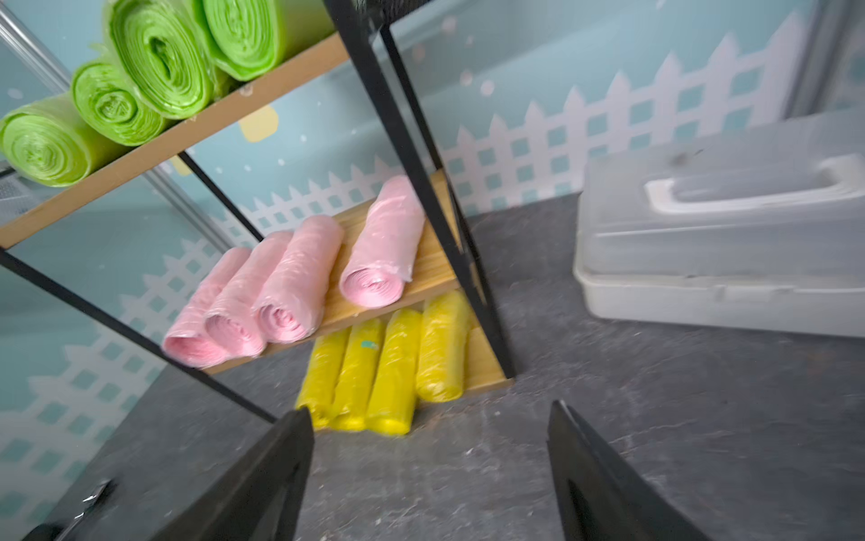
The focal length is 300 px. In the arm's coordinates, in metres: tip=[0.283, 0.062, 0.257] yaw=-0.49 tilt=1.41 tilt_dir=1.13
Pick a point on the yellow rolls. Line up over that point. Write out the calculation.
Yellow rolls: pixel (441, 370)
Spot straight below the gripper: below the picture
Error right in the picture ≈ -0.048 m
Error up in the picture ≈ 0.166 m
Picture right, in the arm's axes = (cos(yaw), sin(yaw)) = (cos(-0.49), sin(-0.49)) = (0.882, -0.471)
Picture up, in the arm's axes = (-sin(yaw), cos(yaw)) = (0.471, 0.882)
Move = error right · picture right + error up · picture up = -0.048 · (0.882, -0.471) + 0.166 · (0.471, 0.882) = (0.036, 0.169) m
New position = tip + move = (0.283, 0.062) + (0.036, 0.169) = (0.319, 0.231) m
Length of the move = √(0.036² + 0.169²) = 0.173 m
Lined up already (within 0.02 m)? 0.173 ≥ 0.02, so no
